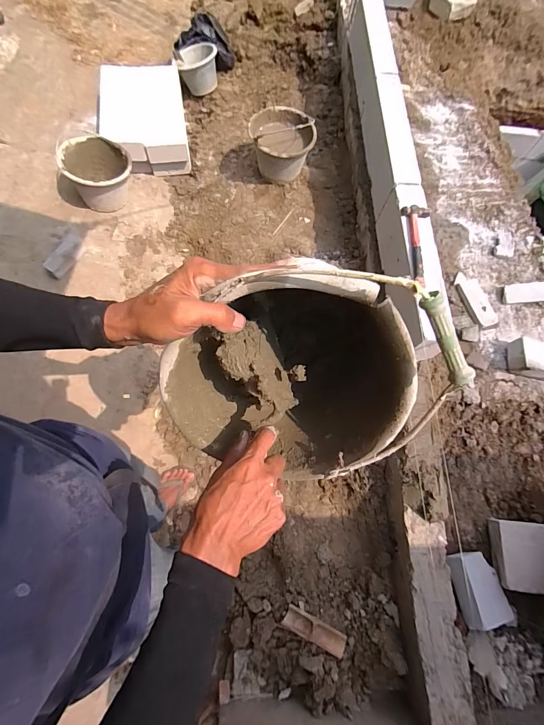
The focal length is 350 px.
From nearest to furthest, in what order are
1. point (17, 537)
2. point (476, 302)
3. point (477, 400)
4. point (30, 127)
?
point (17, 537)
point (477, 400)
point (476, 302)
point (30, 127)

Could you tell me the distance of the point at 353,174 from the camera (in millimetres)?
1446

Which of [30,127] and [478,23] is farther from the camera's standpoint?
[478,23]

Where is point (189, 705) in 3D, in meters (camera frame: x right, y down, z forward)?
(-0.064, 0.265, 0.268)

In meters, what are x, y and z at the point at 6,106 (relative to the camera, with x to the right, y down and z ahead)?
(-1.158, -1.118, 1.511)

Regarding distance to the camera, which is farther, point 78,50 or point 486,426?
point 78,50

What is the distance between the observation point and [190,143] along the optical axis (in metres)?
1.670

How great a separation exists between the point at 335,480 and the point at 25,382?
1.139 m

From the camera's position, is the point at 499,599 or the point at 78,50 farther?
the point at 78,50

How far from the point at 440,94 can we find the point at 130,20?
1.665m

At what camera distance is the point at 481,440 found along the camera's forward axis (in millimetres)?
1153

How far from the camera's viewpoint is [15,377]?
4.006ft

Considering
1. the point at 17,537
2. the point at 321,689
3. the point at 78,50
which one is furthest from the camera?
the point at 78,50

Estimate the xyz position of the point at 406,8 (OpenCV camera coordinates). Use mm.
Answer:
(681, -1796, 1753)

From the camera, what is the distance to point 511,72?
1.890 meters

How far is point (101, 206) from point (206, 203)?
447mm

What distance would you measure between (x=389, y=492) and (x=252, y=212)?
122.9cm

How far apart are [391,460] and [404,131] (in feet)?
3.610

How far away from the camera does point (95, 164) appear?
1.430m

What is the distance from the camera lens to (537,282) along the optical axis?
1224 millimetres

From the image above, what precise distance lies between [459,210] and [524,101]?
51.44 inches

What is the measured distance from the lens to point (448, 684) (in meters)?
0.825

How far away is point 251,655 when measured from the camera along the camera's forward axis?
1.026 meters
